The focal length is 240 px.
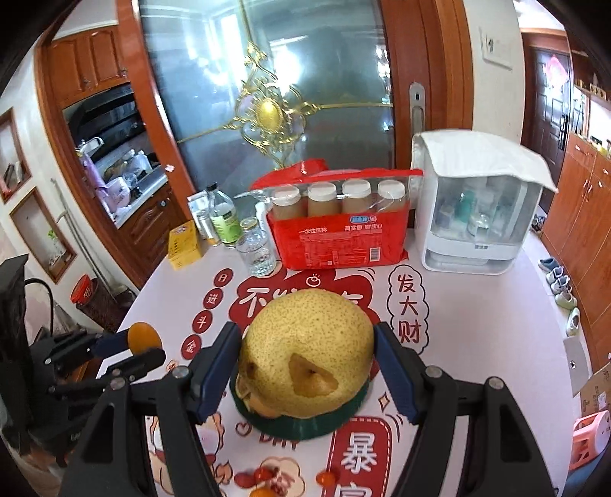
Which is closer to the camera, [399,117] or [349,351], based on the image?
[349,351]

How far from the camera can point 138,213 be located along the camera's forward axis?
120.2 cm

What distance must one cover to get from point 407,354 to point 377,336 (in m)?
0.022

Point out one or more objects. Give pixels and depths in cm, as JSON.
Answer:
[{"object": "pear", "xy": [306, 350], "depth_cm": 9.4}]

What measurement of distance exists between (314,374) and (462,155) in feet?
1.271

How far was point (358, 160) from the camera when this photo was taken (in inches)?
20.76

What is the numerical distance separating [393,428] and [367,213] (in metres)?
0.374

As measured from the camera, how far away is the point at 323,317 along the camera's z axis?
10.2cm

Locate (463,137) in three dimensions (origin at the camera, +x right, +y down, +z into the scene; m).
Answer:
(0.270, -0.216, 0.290)

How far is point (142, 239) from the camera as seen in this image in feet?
4.101

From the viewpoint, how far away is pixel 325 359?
0.094m

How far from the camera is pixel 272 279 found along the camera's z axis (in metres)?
0.545

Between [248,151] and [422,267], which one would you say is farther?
[248,151]

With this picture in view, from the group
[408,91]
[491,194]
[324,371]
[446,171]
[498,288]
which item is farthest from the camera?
[498,288]

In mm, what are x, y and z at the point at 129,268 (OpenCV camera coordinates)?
(-1066, 35, 1112)

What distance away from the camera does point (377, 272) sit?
505 millimetres

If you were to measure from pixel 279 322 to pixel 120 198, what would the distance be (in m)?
1.575

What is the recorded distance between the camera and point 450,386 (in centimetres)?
6.3
